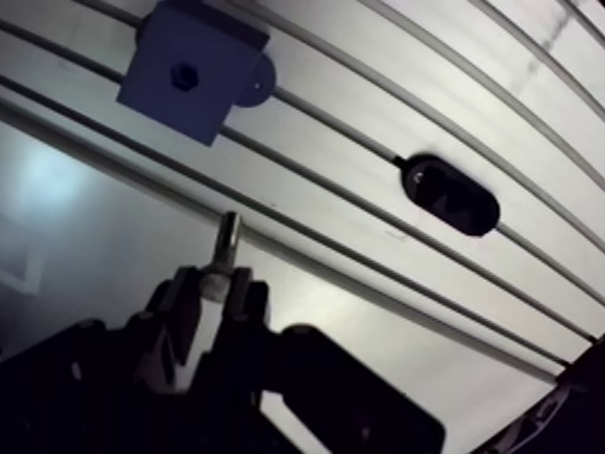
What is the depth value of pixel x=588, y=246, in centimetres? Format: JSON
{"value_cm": 42.7}
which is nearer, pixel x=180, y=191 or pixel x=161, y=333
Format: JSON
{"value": "pixel x=161, y=333"}
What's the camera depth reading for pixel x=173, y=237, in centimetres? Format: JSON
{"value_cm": 41.6}
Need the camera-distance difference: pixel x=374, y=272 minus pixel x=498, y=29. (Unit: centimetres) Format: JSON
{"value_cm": 12.7}
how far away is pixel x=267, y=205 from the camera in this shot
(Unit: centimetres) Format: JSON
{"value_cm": 41.0}
